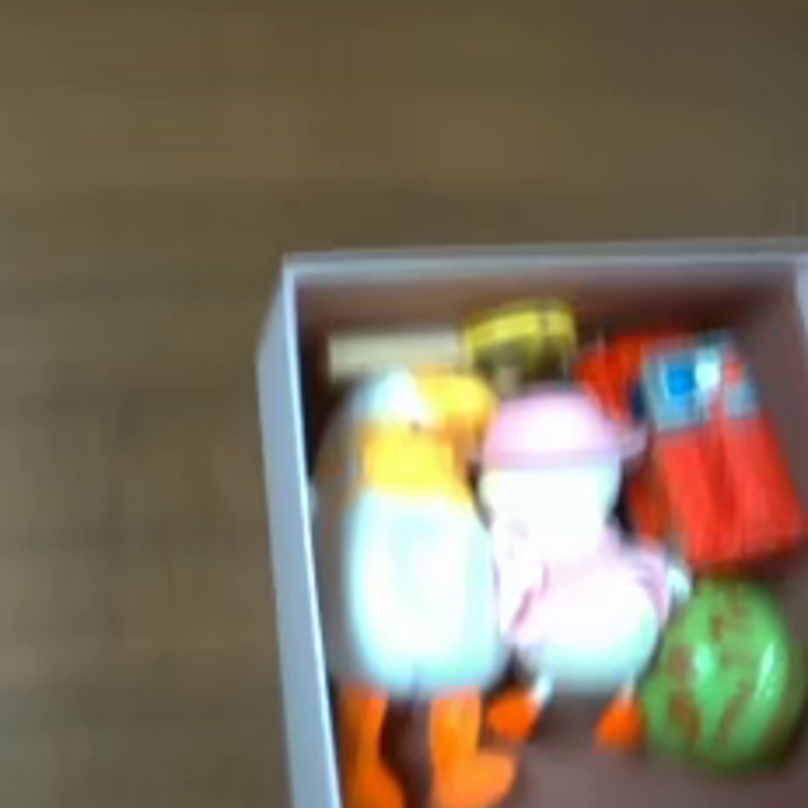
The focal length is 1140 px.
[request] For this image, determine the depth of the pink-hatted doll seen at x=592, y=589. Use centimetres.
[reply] Approx. 37.5 centimetres.
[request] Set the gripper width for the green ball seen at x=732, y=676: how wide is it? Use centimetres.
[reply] Approx. 5.1 centimetres.
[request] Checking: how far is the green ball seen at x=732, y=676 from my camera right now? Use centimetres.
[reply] Approx. 37.7 centimetres.
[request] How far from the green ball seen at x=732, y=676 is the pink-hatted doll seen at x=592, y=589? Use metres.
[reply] Approx. 0.056 metres.
